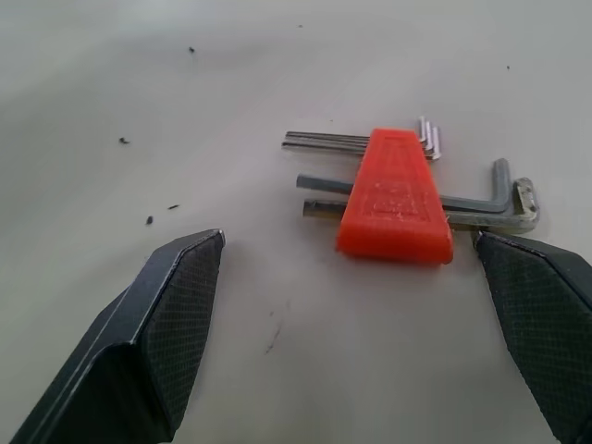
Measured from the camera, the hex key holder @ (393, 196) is 9.9 cm away.
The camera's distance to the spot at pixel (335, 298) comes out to 9.8 cm.
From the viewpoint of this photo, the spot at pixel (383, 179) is 10.2 cm away.
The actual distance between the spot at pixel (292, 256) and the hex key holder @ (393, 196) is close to 3.3 cm.
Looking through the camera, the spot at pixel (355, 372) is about 8.8 cm away.
